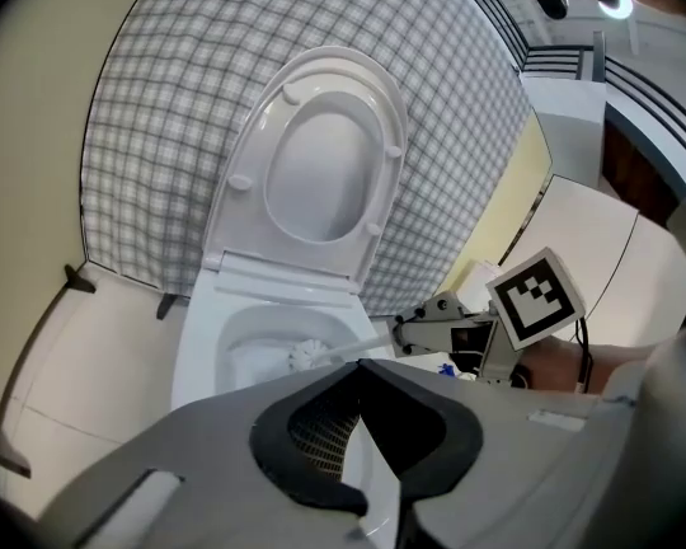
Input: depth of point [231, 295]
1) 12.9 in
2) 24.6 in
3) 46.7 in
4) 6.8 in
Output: 1
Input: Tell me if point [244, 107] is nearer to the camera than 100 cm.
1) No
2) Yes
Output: 2
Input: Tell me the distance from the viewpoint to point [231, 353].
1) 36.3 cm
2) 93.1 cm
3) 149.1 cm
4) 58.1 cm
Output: 1
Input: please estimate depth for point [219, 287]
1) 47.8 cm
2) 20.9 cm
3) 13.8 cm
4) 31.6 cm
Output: 4
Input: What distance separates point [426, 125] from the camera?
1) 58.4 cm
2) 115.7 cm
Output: 1
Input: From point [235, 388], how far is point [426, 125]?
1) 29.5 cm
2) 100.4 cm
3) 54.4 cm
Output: 2
